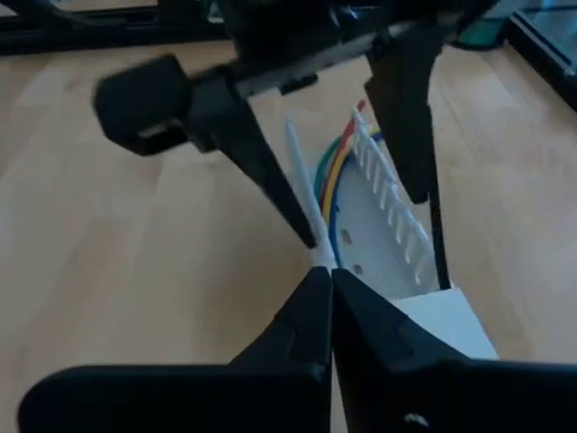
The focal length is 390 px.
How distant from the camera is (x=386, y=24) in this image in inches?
7.25

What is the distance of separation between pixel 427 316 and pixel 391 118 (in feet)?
0.322

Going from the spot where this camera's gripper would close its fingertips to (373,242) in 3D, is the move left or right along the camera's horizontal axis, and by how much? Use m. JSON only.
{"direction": "right", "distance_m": 0.043}

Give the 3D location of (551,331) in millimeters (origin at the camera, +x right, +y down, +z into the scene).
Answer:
(136, 59, 201)

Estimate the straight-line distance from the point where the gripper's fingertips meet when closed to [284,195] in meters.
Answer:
0.081

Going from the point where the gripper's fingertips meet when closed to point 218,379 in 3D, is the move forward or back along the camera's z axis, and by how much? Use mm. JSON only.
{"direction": "back", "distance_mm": 73}

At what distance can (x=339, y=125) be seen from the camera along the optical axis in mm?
336

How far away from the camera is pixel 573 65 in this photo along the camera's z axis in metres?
0.332

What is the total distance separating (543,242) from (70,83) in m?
0.459

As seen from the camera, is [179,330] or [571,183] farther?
[571,183]

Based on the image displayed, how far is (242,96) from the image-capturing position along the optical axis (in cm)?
18.1

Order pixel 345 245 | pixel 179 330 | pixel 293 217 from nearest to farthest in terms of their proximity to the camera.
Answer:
pixel 293 217, pixel 179 330, pixel 345 245

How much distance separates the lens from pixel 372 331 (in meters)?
0.070

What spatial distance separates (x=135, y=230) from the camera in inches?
10.47

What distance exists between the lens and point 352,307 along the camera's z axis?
80 millimetres

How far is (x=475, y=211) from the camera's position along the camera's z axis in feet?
0.856

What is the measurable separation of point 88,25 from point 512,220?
0.481 meters

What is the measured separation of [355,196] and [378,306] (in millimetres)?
201

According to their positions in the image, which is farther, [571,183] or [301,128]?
[301,128]

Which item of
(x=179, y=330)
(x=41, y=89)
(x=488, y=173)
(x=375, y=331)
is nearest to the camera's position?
(x=375, y=331)

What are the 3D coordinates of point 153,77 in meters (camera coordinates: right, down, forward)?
(-0.055, -0.057, 0.161)

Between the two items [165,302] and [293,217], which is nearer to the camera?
[293,217]

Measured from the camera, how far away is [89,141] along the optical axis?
0.342 metres

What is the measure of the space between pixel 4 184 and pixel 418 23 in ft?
1.042

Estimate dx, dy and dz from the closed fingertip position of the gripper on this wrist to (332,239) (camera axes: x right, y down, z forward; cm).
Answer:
(1.7, -0.4, 14.2)

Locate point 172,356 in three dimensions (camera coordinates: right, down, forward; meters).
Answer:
(-0.060, 0.073, 0.203)

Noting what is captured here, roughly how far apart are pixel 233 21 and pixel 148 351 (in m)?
0.168
